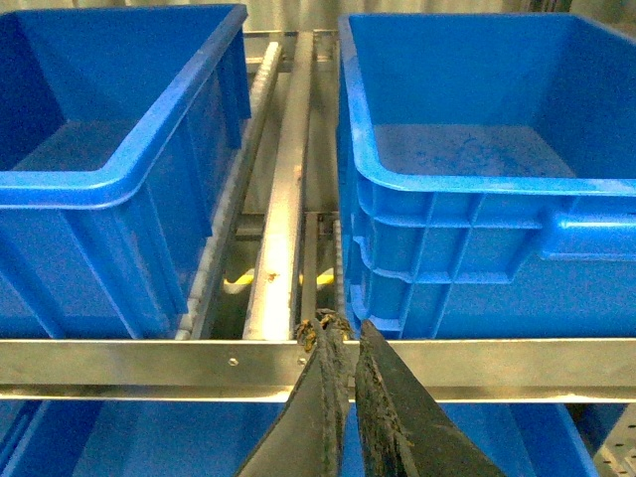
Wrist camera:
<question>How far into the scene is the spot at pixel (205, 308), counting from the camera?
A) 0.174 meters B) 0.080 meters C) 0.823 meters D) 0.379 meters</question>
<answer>D</answer>
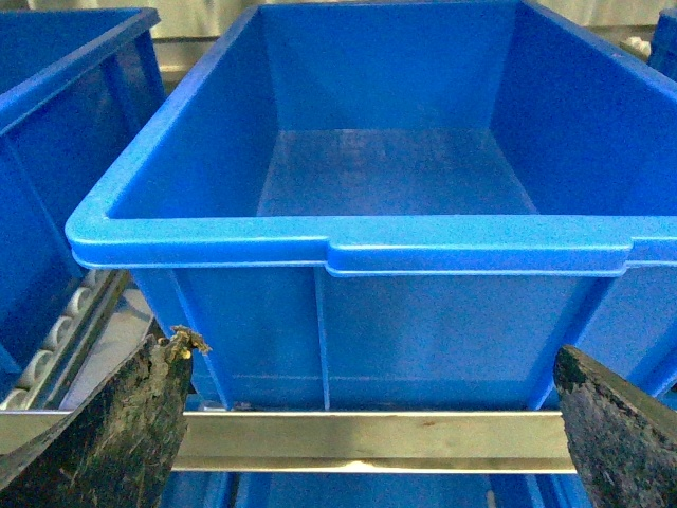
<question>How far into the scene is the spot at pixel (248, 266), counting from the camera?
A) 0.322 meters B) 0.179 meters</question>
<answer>B</answer>
